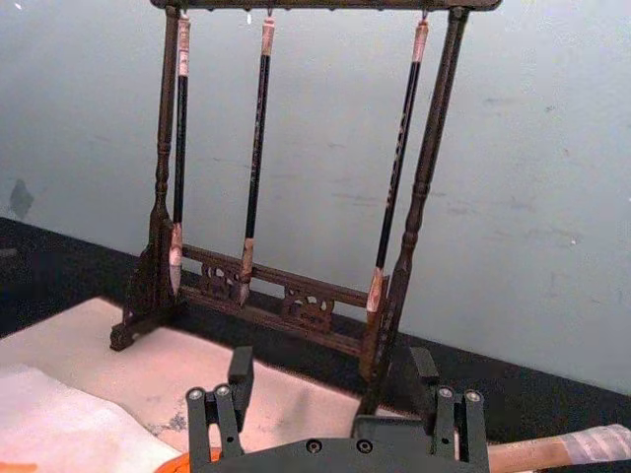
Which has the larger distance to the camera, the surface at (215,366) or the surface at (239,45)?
The surface at (239,45).
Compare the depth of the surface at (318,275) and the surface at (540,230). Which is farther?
The surface at (318,275).
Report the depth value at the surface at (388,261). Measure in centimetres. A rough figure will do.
49 centimeters.
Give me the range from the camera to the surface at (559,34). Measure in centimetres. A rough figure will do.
37 centimeters.
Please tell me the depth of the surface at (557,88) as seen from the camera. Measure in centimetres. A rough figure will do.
38 centimeters.
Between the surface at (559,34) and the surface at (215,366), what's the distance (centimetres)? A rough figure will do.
47 centimeters.
